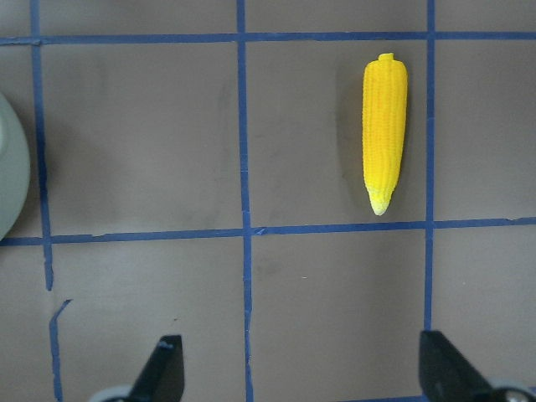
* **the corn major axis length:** 7.4 inches
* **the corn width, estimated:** 1.8 inches
